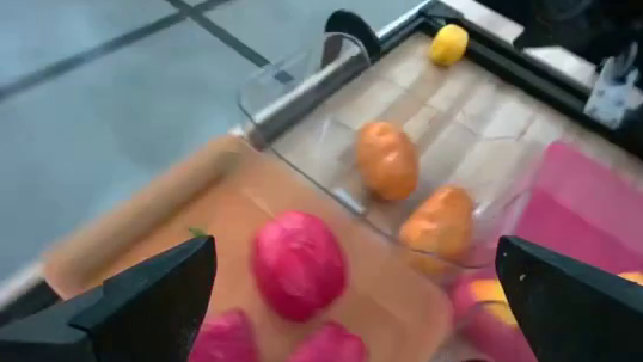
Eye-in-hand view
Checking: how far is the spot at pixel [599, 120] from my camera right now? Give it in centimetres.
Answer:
55.1 centimetres
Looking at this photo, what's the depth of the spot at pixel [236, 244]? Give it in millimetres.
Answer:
366 millimetres
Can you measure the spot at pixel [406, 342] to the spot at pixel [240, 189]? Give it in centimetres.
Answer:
21.7 centimetres
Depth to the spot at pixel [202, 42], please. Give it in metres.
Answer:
1.885 metres
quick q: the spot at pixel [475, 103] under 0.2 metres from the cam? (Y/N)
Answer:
N
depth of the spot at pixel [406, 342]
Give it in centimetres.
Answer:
33.3 centimetres
